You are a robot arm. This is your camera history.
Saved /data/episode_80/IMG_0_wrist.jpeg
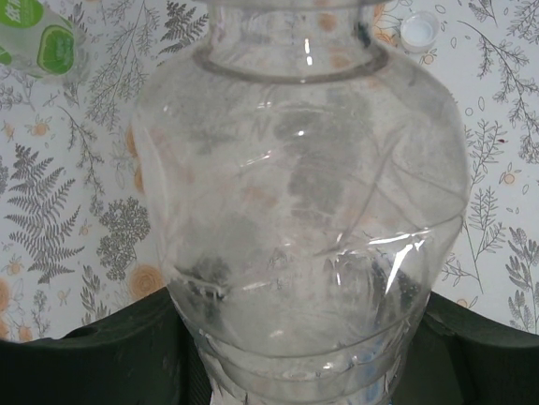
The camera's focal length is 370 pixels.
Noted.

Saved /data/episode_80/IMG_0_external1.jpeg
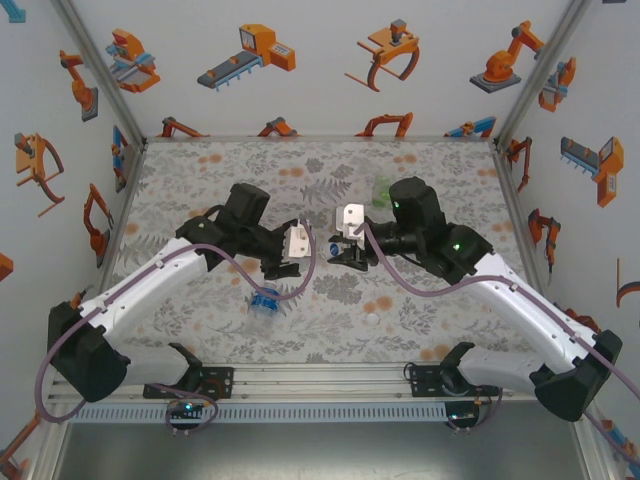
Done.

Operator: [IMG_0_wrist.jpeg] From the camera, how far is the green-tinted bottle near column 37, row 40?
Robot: Seen from the camera, the green-tinted bottle near column 37, row 40 lies at a depth of 32.4 cm.
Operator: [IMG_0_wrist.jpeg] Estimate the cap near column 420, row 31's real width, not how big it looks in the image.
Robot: The cap near column 420, row 31 has a width of 3.1 cm.
